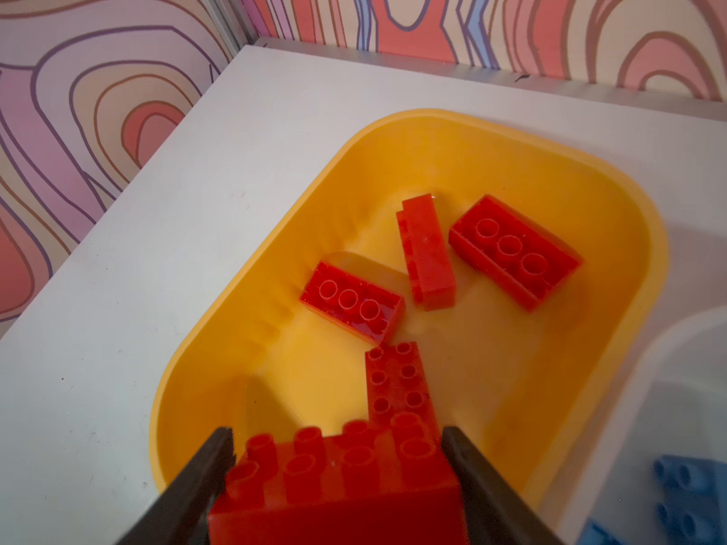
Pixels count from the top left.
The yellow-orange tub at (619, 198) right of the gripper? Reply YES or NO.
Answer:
YES
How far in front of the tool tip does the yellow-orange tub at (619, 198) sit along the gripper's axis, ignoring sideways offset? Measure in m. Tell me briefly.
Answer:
It's 0.072 meters.
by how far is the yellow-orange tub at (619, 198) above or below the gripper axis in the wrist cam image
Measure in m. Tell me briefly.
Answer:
Around 0.053 meters up, I think.
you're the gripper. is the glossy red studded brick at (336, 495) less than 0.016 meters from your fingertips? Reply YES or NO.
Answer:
NO
